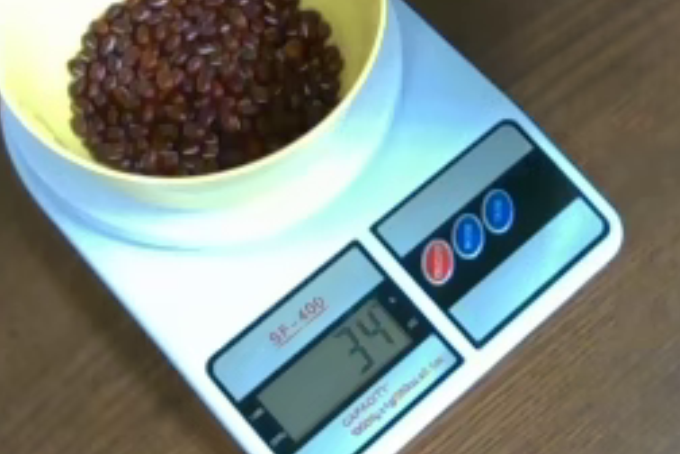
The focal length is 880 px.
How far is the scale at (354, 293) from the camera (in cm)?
31.9
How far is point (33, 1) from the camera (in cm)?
27.5
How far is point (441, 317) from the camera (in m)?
0.298
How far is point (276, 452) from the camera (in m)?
0.283
